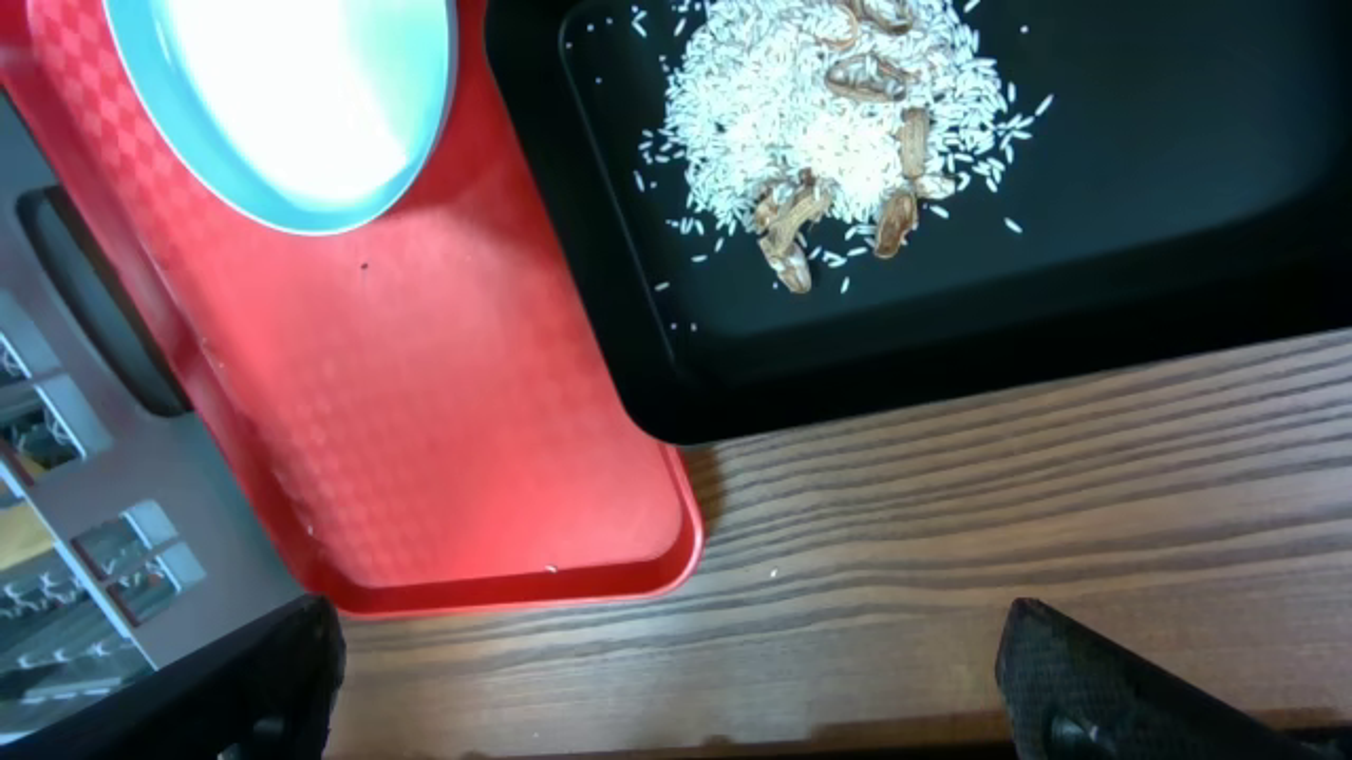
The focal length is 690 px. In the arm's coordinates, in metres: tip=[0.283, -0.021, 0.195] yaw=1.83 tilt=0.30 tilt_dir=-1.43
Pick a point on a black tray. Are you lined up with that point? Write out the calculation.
Black tray: pixel (1175, 188)
Spot straight below the gripper: (823, 280)
Offset right in the picture ≈ 0.112 m
Offset up in the picture ≈ 0.041 m
Picture right, in the arm's axes = (cos(yaw), sin(yaw)) = (cos(1.83), sin(1.83)) = (-0.256, 0.967)
Picture up, in the arm's axes = (-sin(yaw), cos(yaw)) = (-0.967, -0.256)
Move = offset right × picture right + offset up × picture up = 0.112 × (-0.256, 0.967) + 0.041 × (-0.967, -0.256) = (-0.068, 0.098) m
New position = tip + move = (0.283, -0.021) + (-0.068, 0.098) = (0.215, 0.077) m
Length of the move = √((-0.068)² + 0.098²) = 0.119 m
Lined up (within 0.02 m)? 0.119 ≥ 0.02, so no
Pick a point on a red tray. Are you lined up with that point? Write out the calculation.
Red tray: pixel (457, 482)
Spot straight below the gripper: (823, 280)
Offset right in the picture ≈ -0.192 m
Offset up in the picture ≈ -0.133 m
Picture right, in the arm's axes = (cos(yaw), sin(yaw)) = (cos(1.83), sin(1.83)) = (-0.256, 0.967)
Picture up, in the arm's axes = (-sin(yaw), cos(yaw)) = (-0.967, -0.256)
Move = offset right × picture right + offset up × picture up = -0.192 × (-0.256, 0.967) + (-0.133) × (-0.967, -0.256) = (0.178, -0.152) m
New position = tip + move = (0.283, -0.021) + (0.178, -0.152) = (0.461, -0.173) m
Length of the move = √(0.178² + (-0.152)²) = 0.234 m
Lined up (within 0.02 m)? 0.234 ≥ 0.02, so no
